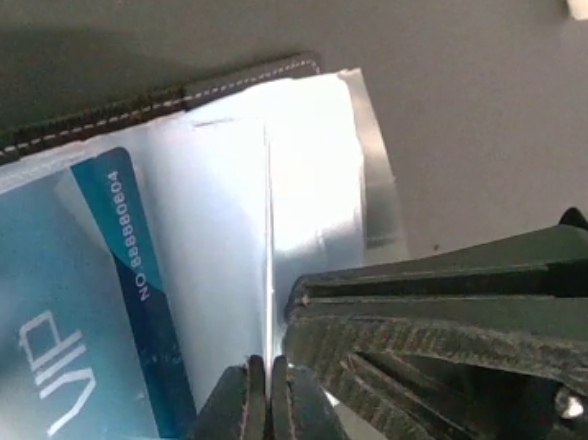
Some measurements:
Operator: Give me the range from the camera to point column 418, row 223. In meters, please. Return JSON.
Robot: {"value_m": 0.245}
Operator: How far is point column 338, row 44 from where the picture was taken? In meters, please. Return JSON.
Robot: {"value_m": 0.197}
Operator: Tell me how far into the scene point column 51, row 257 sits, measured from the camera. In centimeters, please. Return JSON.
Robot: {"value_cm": 10.8}
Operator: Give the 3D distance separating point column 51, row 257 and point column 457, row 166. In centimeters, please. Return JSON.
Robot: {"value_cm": 20.1}
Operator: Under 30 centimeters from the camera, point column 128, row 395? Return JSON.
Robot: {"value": true}
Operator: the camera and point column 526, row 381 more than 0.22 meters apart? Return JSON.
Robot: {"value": false}
